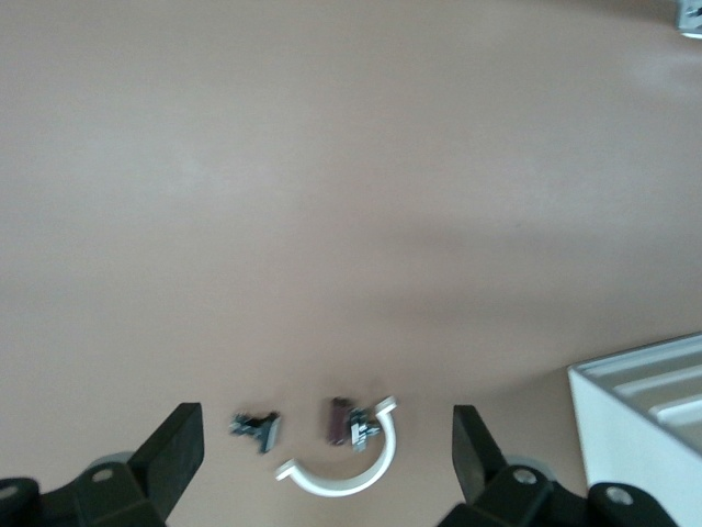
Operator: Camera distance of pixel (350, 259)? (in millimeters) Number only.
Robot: 591
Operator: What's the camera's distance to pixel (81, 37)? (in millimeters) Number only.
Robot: 527
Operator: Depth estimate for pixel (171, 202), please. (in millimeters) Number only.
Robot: 564
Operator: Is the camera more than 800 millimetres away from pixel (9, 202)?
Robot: nope
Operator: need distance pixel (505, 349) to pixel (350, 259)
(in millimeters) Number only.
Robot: 265
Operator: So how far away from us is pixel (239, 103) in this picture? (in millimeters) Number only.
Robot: 550
